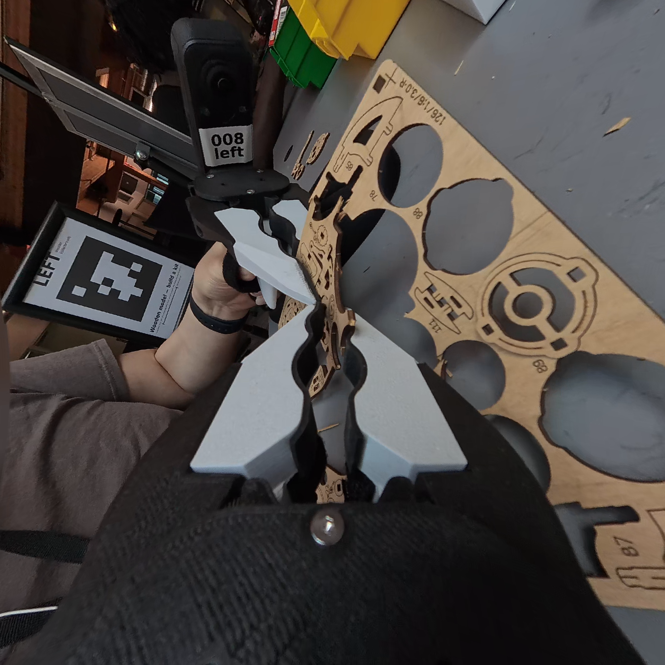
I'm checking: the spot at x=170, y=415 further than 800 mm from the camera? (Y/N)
N.
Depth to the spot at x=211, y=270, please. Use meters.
0.253
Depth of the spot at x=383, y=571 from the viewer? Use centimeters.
4.5
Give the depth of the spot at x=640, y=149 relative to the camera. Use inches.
3.5
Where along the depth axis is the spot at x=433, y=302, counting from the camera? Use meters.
0.101
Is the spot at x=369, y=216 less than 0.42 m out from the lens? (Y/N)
Y.
